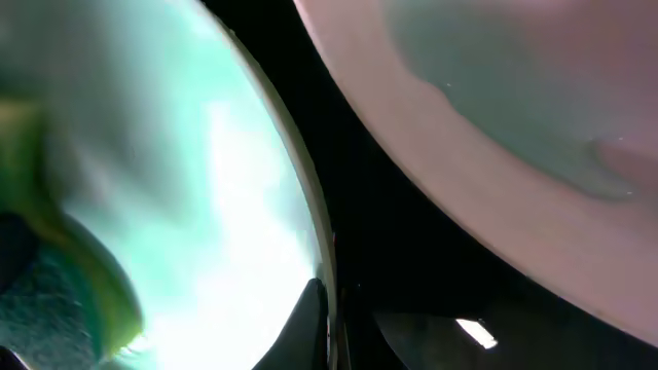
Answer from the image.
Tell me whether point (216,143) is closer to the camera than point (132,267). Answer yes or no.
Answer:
yes
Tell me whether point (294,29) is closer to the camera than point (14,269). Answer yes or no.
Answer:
yes
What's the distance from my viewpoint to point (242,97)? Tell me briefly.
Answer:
Depth: 3.6 in.
